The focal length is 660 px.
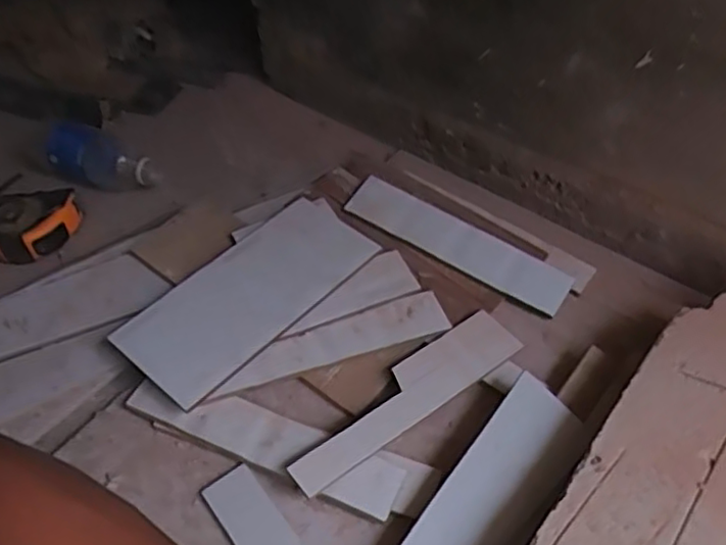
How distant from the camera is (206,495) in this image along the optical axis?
0.535 metres

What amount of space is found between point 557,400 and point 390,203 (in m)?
0.276

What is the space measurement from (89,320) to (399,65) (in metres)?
0.430

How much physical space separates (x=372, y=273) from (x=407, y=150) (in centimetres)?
23.3

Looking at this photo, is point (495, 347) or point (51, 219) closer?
point (495, 347)

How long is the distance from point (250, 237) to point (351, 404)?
0.198 metres

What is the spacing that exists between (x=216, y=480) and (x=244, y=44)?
58.3 cm

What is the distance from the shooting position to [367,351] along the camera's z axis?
0.606 metres

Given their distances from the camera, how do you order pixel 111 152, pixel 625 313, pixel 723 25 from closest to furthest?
1. pixel 723 25
2. pixel 625 313
3. pixel 111 152

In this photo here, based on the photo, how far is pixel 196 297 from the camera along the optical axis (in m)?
0.614

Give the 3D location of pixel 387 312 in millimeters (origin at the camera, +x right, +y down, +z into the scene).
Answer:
(23, 39, 628)

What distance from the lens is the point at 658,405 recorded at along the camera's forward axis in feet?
1.668

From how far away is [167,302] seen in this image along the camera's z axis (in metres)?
0.616

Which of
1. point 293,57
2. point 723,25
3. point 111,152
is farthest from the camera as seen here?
point 293,57

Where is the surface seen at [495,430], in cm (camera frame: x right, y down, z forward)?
(10.8, 12.9, 53.4)

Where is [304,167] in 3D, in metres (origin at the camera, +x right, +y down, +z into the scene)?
(-0.071, -0.127, 0.808)

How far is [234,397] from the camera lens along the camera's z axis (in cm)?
57.8

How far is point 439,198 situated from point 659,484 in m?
0.390

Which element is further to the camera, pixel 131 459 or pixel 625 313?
pixel 625 313

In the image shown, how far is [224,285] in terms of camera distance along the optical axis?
622 millimetres

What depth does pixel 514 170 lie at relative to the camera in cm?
73.8

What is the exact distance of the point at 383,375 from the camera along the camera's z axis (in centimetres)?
60.0

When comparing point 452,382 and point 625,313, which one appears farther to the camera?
point 625,313
